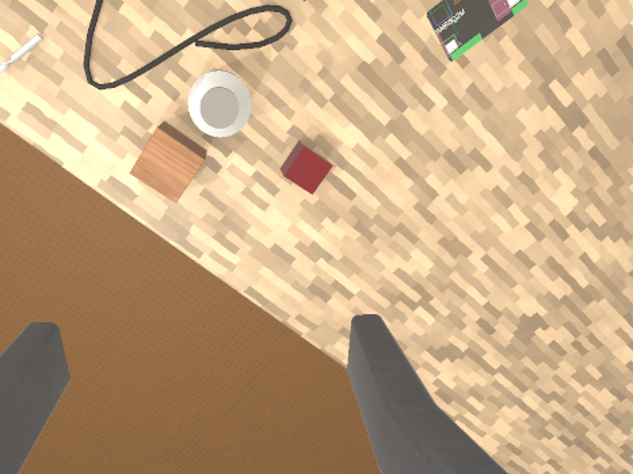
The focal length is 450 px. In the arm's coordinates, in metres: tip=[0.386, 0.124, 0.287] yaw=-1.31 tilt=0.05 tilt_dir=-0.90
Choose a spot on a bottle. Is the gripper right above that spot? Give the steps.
Bottle: at (220, 103)
Going straight down, the gripper lands at: (220, 128)
Gap right in the image ~ 0.001 m
Gap up in the image ~ 0.033 m
Image right, in the arm's axes = (cos(yaw), sin(yaw)) = (cos(-1.31), sin(-1.31)) = (0.258, -0.966)
Image up, in the arm's axes = (-sin(yaw), cos(yaw)) = (0.966, 0.258)
Move = gap right * image right + gap up * image up = 0.001 * (0.258, -0.966) + 0.033 * (0.966, 0.258) = (0.032, 0.008) m
New position = tip + move = (0.386, 0.124) + (0.032, 0.008) = (0.418, 0.132) m
Distance to move = sqrt(0.032**2 + 0.008**2) = 0.033 m
Lined up (within 0.02 m)? 0.033 >= 0.02, so no
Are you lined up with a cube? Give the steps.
Cube: at (168, 161)
Going straight down, the gripper lands at: (220, 128)
Gap right in the image ~ -0.048 m
Gap up in the image ~ -0.022 m
Image right, in the arm's axes = (cos(yaw), sin(yaw)) = (cos(-1.31), sin(-1.31)) = (0.258, -0.966)
Image up, in the arm's axes = (-sin(yaw), cos(yaw)) = (0.966, 0.258)
Move = gap right * image right + gap up * image up = -0.048 * (0.258, -0.966) + (-0.022) * (0.966, 0.258) = (-0.034, 0.041) m
New position = tip + move = (0.386, 0.124) + (-0.034, 0.041) = (0.352, 0.165) m
Distance to move = sqrt((-0.034)**2 + 0.041**2) = 0.053 m
Lined up (within 0.02 m)? 0.053 >= 0.02, so no
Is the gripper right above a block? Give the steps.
Block: at (305, 167)
Going straight down, the gripper lands at: (220, 128)
Gap right in the image ~ 0.082 m
Gap up in the image ~ -0.033 m
Image right, in the arm's axes = (cos(yaw), sin(yaw)) = (cos(-1.31), sin(-1.31)) = (0.258, -0.966)
Image up, in the arm's axes = (-sin(yaw), cos(yaw)) = (0.966, 0.258)
Move = gap right * image right + gap up * image up = 0.082 * (0.258, -0.966) + (-0.033) * (0.966, 0.258) = (-0.011, -0.088) m
New position = tip + move = (0.386, 0.124) + (-0.011, -0.088) = (0.375, 0.036) m
Distance to move = sqrt((-0.011)**2 + (-0.088)**2) = 0.089 m
Lined up (within 0.02 m)? 0.089 >= 0.02, so no
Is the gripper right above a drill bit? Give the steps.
Drill bit: at (12, 58)
Going straight down, the gripper lands at: (220, 128)
Gap right in the image ~ -0.186 m
Gap up in the image ~ 0.065 m
Image right, in the arm's axes = (cos(yaw), sin(yaw)) = (cos(-1.31), sin(-1.31)) = (0.258, -0.966)
Image up, in the arm's axes = (-sin(yaw), cos(yaw)) = (0.966, 0.258)
Move = gap right * image right + gap up * image up = -0.186 * (0.258, -0.966) + 0.065 * (0.966, 0.258) = (0.015, 0.196) m
New position = tip + move = (0.386, 0.124) + (0.015, 0.196) = (0.401, 0.320) m
Distance to move = sqrt(0.015**2 + 0.196**2) = 0.197 m
Lined up (within 0.02 m)? 0.197 >= 0.02, so no
